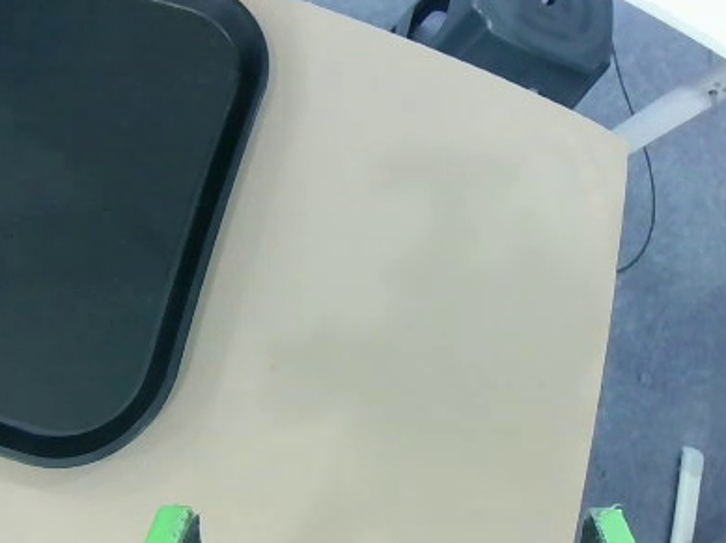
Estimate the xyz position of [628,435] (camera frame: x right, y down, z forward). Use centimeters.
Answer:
(56.0, 34.0, 132.0)

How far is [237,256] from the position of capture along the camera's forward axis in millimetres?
341

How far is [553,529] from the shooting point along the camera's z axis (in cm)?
35.3

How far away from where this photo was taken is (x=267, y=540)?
310 millimetres

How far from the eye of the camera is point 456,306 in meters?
0.369

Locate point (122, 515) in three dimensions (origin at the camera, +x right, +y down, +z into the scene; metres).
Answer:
(-0.117, 0.114, 0.294)

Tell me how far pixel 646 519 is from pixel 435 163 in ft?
3.990

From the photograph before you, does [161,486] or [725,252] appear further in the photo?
[725,252]

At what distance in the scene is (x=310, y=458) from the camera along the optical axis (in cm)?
32.7

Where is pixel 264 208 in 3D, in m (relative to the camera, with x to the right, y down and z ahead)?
(-0.052, -0.034, 0.351)

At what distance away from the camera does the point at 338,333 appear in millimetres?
347

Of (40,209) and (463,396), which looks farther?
(463,396)

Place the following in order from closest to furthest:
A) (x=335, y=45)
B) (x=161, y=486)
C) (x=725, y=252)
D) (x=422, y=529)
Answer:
(x=161, y=486) < (x=422, y=529) < (x=335, y=45) < (x=725, y=252)

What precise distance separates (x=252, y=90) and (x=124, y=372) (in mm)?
160

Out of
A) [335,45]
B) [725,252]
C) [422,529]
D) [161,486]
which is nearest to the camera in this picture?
[161,486]

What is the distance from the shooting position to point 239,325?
33.3 cm

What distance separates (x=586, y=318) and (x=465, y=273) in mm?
84

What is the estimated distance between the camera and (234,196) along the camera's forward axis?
0.348 metres

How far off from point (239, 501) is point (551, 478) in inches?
6.88

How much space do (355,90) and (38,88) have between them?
0.587 ft

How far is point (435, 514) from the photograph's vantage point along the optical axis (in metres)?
0.337

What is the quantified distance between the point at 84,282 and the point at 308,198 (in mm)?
124

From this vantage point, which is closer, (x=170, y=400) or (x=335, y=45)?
(x=170, y=400)
